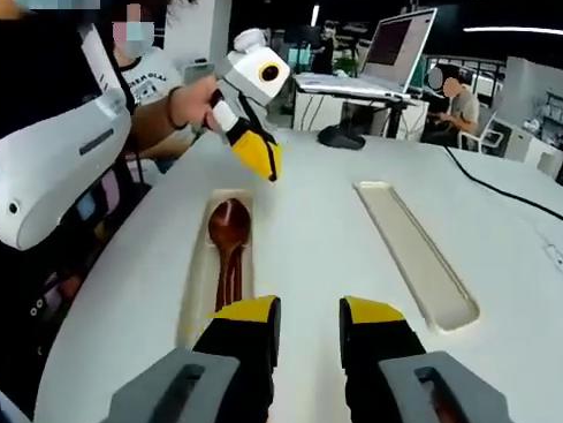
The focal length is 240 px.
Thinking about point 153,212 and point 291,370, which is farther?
point 153,212

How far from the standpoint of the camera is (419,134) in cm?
176.5

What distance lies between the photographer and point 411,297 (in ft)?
0.594

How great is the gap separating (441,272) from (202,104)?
0.345 metres

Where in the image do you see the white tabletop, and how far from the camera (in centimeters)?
[325,258], 22.4 centimeters

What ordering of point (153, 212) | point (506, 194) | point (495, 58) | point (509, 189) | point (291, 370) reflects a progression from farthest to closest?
point (495, 58)
point (509, 189)
point (506, 194)
point (153, 212)
point (291, 370)

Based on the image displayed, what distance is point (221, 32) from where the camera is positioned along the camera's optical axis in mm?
3853

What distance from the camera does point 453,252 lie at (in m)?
0.225

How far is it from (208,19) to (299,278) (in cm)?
491.7

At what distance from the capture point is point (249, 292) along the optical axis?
0.189 meters

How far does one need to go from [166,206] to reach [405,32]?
69.1cm

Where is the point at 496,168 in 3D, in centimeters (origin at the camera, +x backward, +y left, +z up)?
(-48.1, -60.6, 10.7)

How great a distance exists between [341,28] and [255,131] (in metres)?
5.333

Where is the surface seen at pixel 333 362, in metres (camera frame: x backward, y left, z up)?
(-0.140, -0.031, -0.103)

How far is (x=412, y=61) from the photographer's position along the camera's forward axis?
43.2cm

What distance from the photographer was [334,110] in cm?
184.1

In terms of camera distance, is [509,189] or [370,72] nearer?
[509,189]

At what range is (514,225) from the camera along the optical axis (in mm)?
262
